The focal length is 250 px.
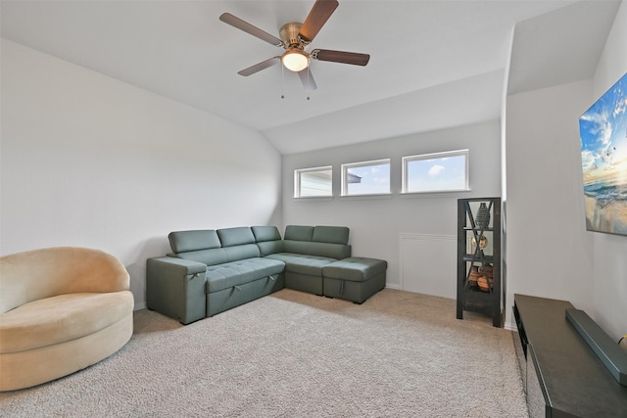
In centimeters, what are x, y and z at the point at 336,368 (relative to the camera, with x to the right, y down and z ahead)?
(18, 125, 196)

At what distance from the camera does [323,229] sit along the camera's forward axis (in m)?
4.62

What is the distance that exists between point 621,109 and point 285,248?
14.3 ft

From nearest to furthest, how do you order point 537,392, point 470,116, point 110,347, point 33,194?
1. point 537,392
2. point 110,347
3. point 33,194
4. point 470,116

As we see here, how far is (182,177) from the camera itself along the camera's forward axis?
12.1 feet

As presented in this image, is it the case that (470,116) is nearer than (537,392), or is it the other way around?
(537,392)

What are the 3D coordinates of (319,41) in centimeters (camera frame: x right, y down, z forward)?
(6, -154, 229)

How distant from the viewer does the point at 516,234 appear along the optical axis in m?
2.47

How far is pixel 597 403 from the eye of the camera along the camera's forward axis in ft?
3.43

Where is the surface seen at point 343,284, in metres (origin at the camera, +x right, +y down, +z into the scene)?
(0.41, 1.04, 3.45)

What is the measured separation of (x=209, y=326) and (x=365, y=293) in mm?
1986

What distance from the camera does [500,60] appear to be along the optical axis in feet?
8.23

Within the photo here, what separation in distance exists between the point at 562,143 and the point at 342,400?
9.33 ft

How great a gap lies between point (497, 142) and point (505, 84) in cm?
98

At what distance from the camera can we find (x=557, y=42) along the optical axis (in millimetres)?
1984

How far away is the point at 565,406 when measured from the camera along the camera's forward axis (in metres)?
1.03

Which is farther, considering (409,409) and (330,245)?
(330,245)

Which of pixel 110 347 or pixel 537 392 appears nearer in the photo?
pixel 537 392

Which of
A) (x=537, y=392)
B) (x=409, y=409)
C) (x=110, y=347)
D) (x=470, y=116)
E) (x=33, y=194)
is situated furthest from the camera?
(x=470, y=116)

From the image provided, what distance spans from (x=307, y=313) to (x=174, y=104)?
3.42m

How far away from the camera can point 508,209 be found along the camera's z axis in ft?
8.22

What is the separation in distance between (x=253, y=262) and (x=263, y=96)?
7.85ft

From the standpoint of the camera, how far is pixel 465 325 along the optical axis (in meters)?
2.67
